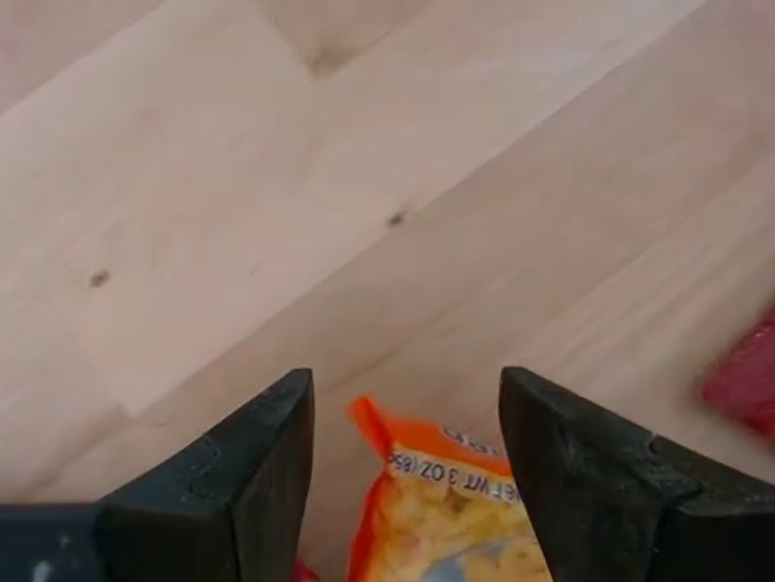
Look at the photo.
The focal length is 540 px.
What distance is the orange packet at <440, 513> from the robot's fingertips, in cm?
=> about 2.7 centimeters
